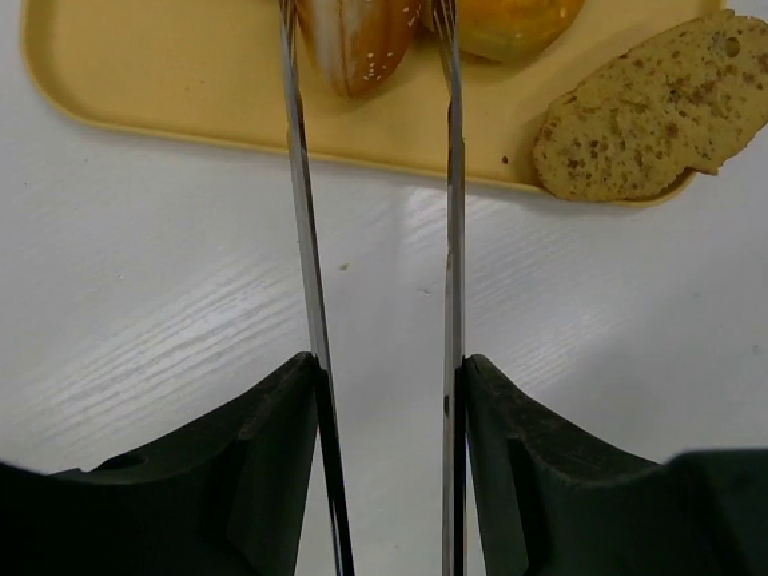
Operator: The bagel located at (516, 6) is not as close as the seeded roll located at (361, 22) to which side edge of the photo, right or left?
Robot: left
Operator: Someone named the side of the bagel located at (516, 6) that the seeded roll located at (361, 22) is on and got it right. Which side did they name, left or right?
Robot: left
